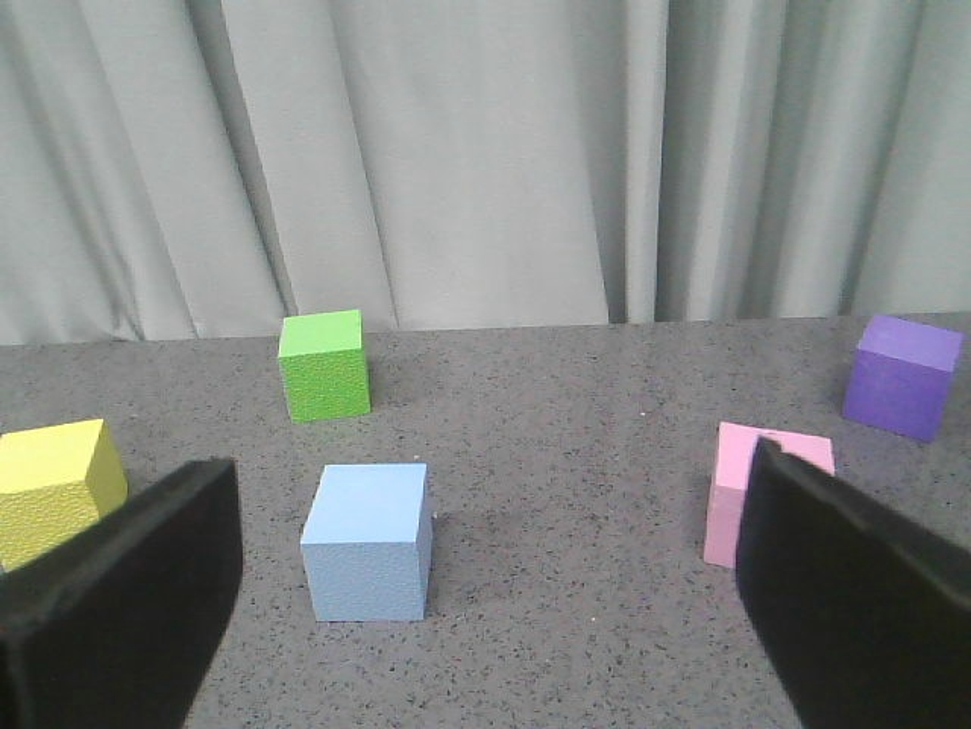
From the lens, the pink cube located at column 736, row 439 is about 0.44 m away.
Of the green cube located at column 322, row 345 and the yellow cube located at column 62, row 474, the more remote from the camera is the green cube.
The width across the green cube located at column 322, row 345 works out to 0.06 m.
